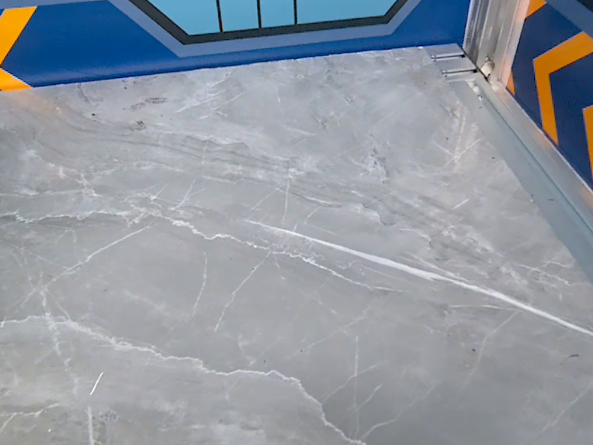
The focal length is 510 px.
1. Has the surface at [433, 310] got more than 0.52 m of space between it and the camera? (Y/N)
N
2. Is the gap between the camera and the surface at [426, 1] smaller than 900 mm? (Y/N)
Y
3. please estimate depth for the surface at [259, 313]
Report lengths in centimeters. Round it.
roughly 29 cm
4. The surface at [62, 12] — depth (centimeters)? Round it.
roughly 46 cm
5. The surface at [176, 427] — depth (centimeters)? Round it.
roughly 24 cm
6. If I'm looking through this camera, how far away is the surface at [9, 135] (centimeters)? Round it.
roughly 41 cm
